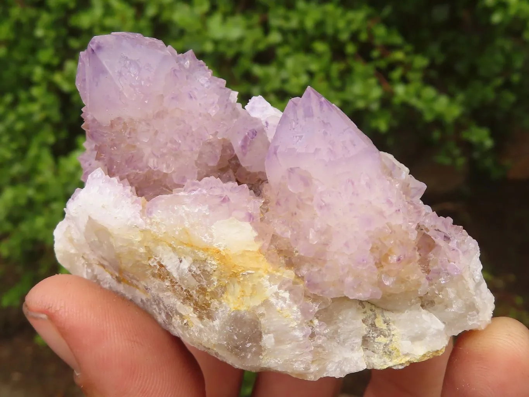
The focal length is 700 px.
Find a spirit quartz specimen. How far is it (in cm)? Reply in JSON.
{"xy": [257, 223], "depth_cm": 13.1}
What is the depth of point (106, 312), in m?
0.15
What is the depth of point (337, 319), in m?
0.13
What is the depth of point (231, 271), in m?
0.13
